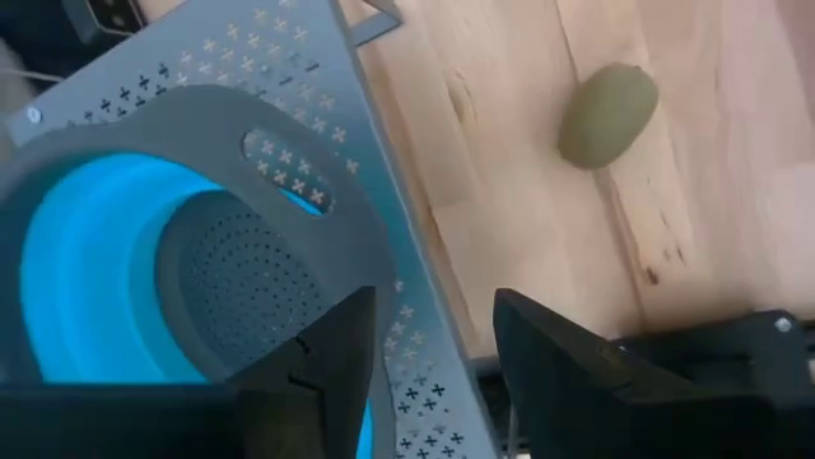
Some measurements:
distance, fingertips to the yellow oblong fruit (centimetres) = 22
